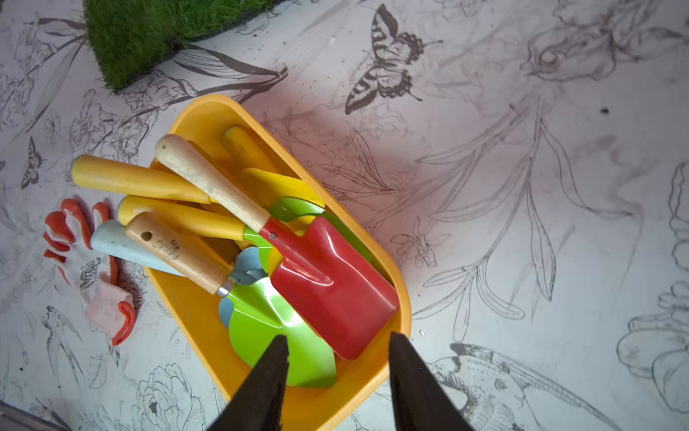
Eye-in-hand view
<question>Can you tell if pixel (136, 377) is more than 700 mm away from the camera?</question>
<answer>no</answer>
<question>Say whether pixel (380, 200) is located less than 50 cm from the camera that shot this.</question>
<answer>yes</answer>
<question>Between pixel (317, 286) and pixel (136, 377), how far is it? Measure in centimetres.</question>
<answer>32.7</answer>
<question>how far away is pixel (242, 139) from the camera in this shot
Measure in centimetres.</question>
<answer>22.2</answer>
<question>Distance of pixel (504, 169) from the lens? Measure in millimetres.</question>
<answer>181</answer>
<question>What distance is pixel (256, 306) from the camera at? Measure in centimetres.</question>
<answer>19.9</answer>
